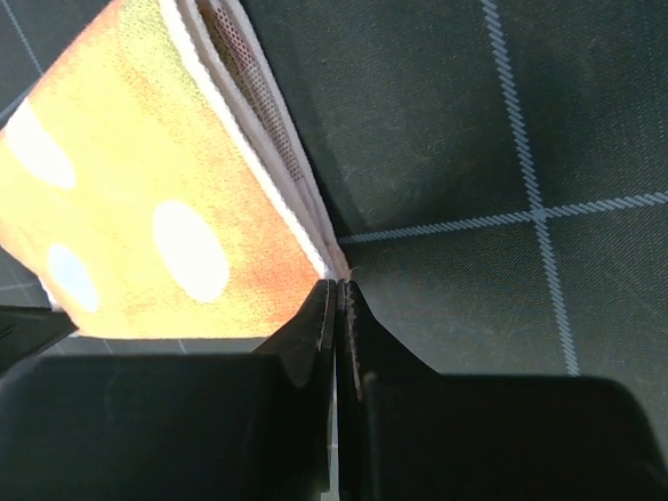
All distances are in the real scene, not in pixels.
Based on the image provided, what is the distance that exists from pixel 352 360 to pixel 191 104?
0.100 metres

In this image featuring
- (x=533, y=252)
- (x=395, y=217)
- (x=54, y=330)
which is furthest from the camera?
(x=54, y=330)

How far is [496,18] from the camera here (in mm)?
105

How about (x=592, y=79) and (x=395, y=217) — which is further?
(x=395, y=217)

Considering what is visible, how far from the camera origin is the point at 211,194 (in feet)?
0.529

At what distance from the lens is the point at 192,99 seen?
139 millimetres

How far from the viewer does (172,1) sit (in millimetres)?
120

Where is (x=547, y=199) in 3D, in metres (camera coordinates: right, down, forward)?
(0.056, -0.014, 0.116)

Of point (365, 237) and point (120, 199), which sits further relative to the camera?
point (120, 199)

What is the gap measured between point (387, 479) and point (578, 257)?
0.359 ft

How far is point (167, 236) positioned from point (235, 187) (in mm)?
54

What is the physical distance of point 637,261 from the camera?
11.1cm

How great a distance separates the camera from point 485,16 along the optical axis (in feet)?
0.346

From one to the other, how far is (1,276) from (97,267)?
244 mm

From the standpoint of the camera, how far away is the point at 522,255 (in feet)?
0.417

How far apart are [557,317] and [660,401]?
0.115ft

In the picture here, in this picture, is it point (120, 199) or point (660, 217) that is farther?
point (120, 199)

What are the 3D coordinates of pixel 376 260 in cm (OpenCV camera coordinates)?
(1.5, 0.4, 15.8)

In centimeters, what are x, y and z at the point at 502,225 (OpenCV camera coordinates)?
(4.8, -0.7, 12.6)

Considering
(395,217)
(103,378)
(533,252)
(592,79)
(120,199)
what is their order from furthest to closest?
(120,199)
(395,217)
(533,252)
(592,79)
(103,378)

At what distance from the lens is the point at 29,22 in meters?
0.212

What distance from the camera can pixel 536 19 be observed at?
100mm

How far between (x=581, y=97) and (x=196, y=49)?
10.1cm
